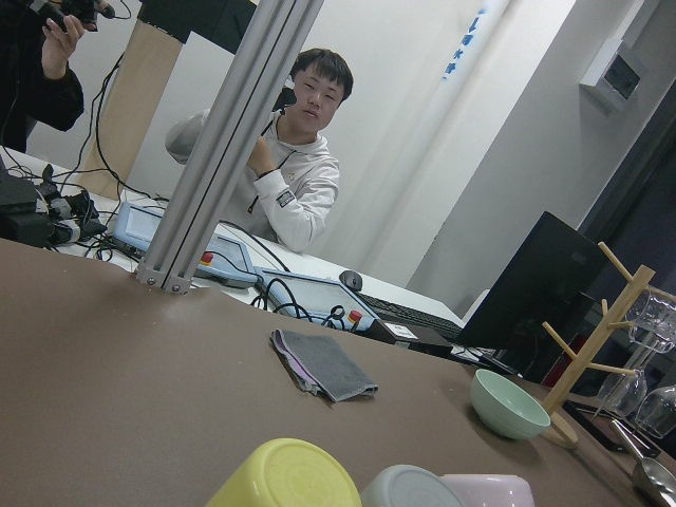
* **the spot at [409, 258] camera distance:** 102 in
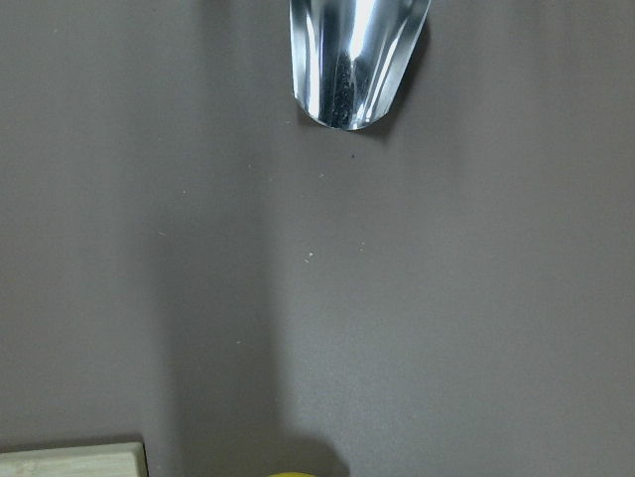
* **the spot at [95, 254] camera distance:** 14 in
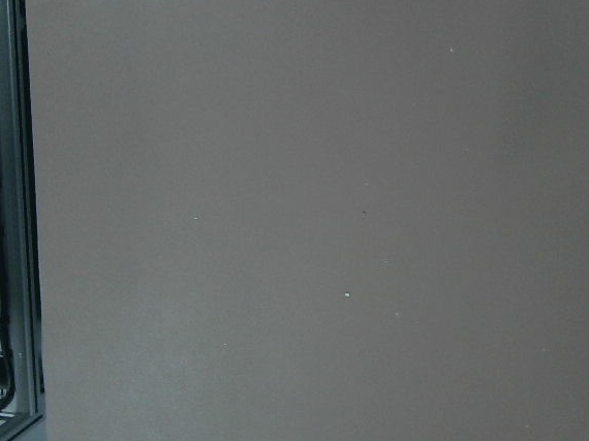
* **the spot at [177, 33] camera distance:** 14 in
